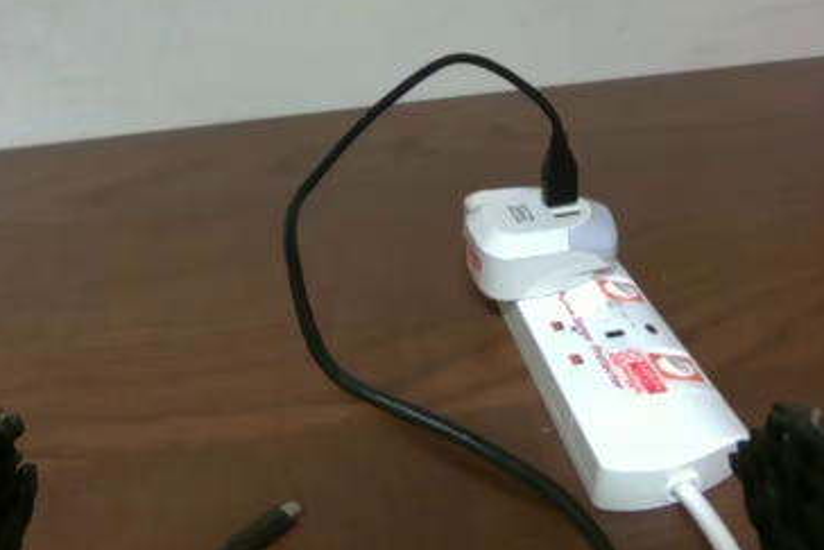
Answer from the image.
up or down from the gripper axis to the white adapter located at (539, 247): down
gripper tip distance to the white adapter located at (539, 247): 25.9 centimetres
